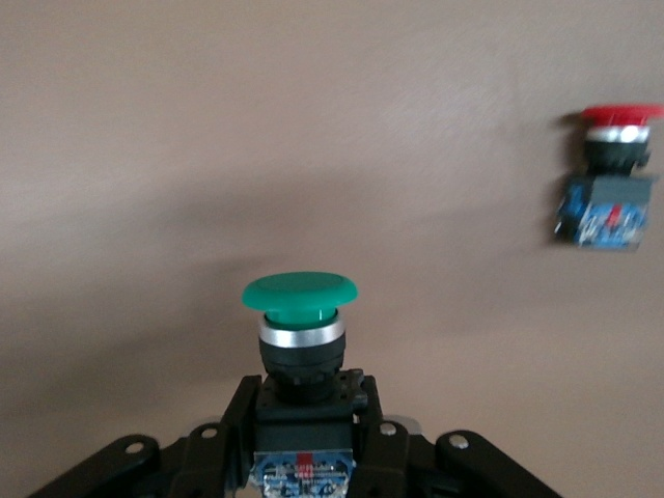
<question>Estimate the real-world distance between pixel (213, 202) and the green-capped button at (301, 323).
(1) 14.7 centimetres (2) 25.5 centimetres</question>
<answer>(1) 14.7 centimetres</answer>
<question>Please report the distance between the lens and the green-capped button at (301, 323).
(1) 12.7 centimetres (2) 22.9 centimetres</question>
<answer>(1) 12.7 centimetres</answer>
<question>What distance separates pixel (553, 337) from pixel (439, 107)?
(1) 10.8 centimetres (2) 16.9 centimetres</question>
<answer>(2) 16.9 centimetres</answer>
